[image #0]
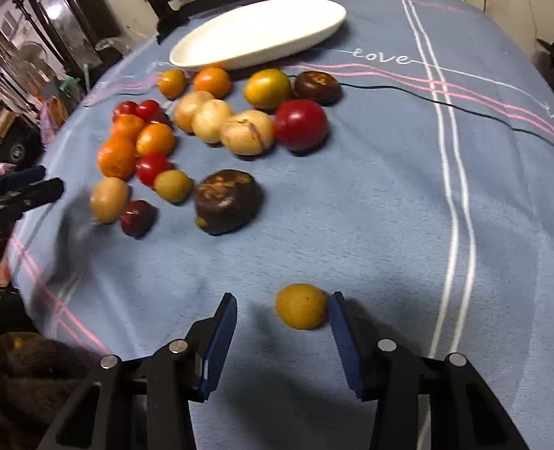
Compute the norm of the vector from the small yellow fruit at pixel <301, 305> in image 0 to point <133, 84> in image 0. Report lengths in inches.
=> 18.3 inches
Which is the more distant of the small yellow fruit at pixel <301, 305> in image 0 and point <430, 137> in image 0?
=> Point <430, 137> in image 0
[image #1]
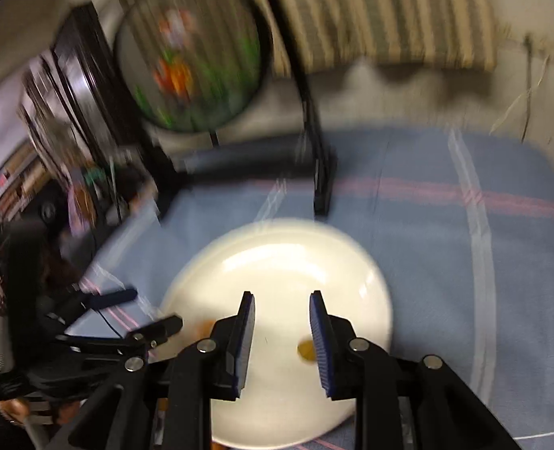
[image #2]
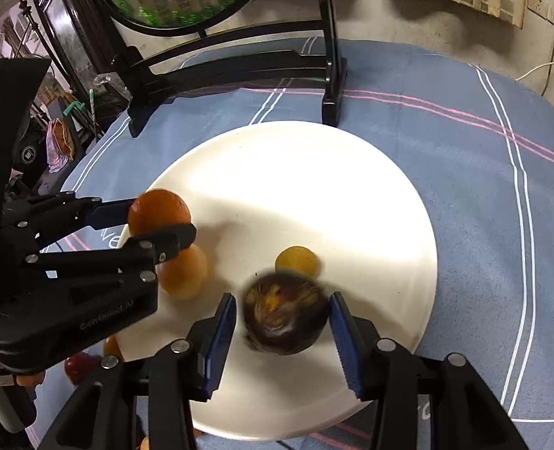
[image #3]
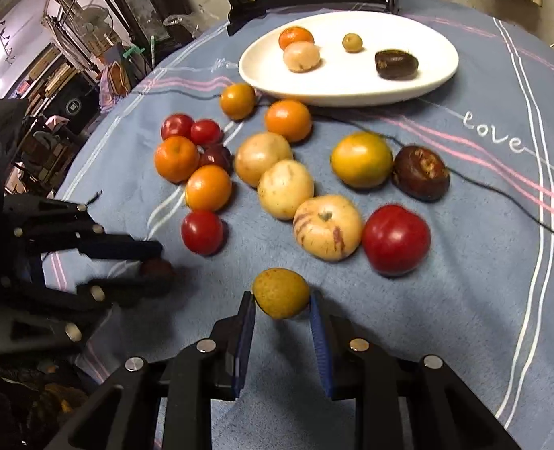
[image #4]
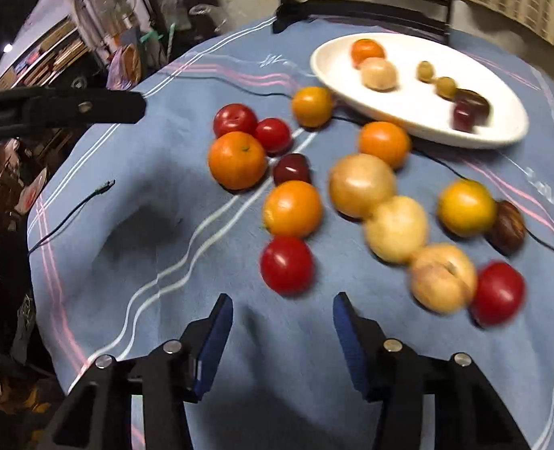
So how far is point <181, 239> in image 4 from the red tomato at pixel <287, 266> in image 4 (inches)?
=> 3.6 inches
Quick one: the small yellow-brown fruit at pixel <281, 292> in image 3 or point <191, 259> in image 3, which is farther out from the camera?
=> Point <191, 259> in image 3
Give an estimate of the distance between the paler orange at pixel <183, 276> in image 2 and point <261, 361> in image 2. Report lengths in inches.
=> 3.2 inches
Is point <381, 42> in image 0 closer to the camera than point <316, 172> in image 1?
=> Yes
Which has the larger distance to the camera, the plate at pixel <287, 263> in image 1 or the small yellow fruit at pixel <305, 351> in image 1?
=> The plate
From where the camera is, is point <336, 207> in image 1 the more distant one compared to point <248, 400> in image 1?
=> Yes
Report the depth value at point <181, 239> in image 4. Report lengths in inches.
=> 6.9 inches
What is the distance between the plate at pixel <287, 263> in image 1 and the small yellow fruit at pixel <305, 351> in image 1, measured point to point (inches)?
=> 4.3 inches
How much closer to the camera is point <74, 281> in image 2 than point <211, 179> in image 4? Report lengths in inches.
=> 5.2 inches
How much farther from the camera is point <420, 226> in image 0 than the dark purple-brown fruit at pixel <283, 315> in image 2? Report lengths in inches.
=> 1.1 inches
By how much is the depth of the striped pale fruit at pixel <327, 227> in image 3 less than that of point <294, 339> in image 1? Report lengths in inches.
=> 3.8 inches
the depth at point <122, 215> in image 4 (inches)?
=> 8.1 inches
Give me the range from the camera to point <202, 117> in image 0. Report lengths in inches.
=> 7.3 inches
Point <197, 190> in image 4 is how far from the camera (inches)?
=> 7.8 inches
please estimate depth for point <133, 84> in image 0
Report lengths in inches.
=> 13.4 inches
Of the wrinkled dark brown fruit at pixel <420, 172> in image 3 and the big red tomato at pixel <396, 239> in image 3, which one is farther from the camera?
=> The wrinkled dark brown fruit
